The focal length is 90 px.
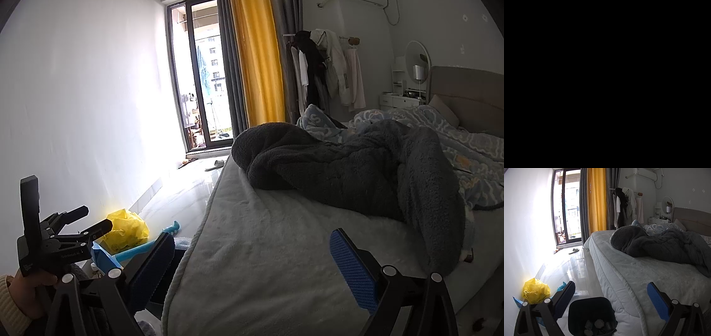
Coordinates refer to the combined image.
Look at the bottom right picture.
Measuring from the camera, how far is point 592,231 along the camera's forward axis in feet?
6.742

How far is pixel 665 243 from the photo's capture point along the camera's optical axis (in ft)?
1.686

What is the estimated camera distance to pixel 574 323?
0.336 meters

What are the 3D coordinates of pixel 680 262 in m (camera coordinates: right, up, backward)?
(0.453, -0.060, -0.426)

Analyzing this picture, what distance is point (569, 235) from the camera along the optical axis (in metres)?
2.297

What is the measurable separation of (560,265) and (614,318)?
1.295 m

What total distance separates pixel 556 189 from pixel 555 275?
7.159ft

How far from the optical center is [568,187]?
177.5 cm

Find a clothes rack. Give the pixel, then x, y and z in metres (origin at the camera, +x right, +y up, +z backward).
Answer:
(624, 206), at (0.386, 1.043, -1.868)

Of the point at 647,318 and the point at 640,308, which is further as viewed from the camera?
the point at 640,308

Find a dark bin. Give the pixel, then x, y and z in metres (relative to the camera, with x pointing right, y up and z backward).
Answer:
(592, 319), at (-0.117, -0.482, -0.505)

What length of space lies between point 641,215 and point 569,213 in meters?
1.877

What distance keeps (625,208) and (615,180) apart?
853 mm

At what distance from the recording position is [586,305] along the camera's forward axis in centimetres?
44.0

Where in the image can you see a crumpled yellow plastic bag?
(536,291)

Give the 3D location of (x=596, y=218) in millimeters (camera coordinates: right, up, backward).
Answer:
(-247, 756, -1947)

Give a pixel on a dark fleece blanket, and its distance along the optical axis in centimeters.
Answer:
[662, 245], 50.5 centimeters

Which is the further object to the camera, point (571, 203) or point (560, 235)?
point (560, 235)

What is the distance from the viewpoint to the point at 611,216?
6.374ft

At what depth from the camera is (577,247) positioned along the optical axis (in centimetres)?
206.3

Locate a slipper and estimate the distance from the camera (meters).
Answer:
(574, 251), 1.846 meters

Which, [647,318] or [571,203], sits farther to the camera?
[571,203]

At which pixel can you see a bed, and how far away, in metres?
(640, 277), 0.330 metres
